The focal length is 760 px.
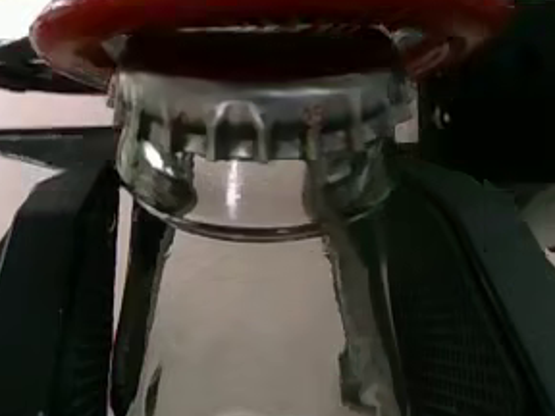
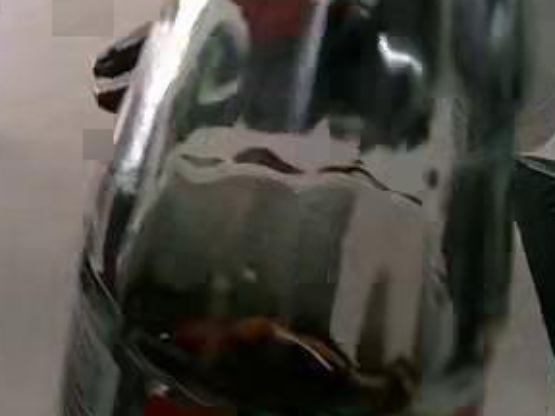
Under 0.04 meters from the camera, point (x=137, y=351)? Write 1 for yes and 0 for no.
0
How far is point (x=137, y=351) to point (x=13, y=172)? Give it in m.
0.223
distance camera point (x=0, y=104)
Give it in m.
0.313
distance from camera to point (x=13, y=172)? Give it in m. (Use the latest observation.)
0.275
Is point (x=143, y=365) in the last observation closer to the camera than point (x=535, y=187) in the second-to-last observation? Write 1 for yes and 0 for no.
1
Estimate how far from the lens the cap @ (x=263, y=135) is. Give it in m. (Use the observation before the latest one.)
0.074
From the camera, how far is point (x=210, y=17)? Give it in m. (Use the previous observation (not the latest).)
0.061
